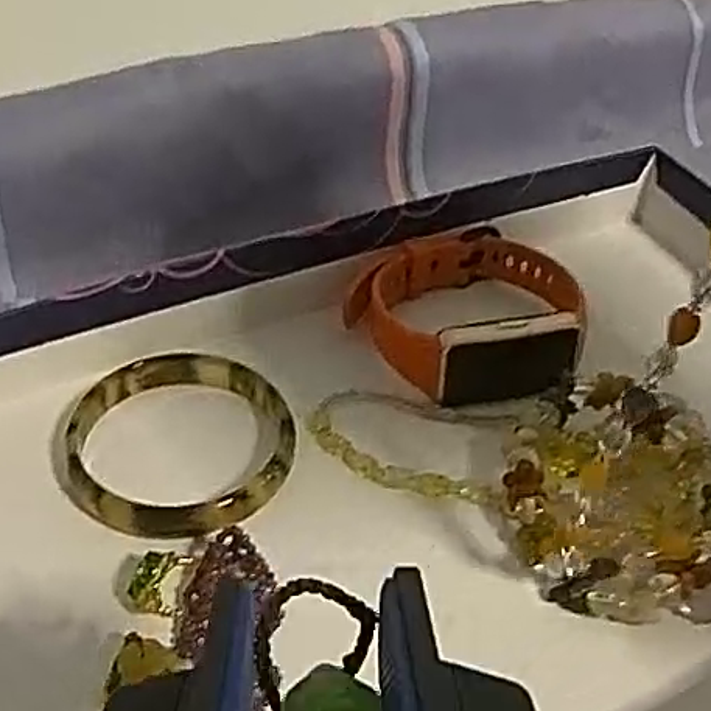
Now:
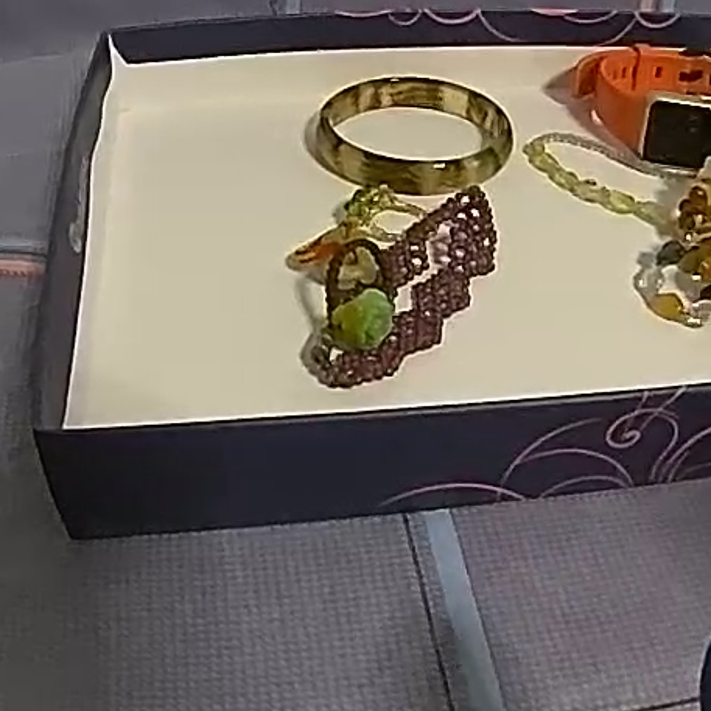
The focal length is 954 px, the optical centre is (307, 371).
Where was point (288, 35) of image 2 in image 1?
[7, 334]
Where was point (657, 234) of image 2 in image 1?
[482, 514]
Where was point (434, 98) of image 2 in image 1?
[189, 374]
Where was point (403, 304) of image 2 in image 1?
out of view
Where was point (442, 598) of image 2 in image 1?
out of view
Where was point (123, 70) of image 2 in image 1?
out of view
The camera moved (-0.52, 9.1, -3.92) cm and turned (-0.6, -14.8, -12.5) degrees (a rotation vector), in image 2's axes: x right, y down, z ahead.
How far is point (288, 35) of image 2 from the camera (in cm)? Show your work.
In image 1: (7, 334)
Lens distortion: too large to triangulate
Estimated depth ~ 31.2 cm
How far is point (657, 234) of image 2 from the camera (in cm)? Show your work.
In image 1: (482, 514)
Lens distortion: too large to triangulate
Estimated depth ~ 26.4 cm
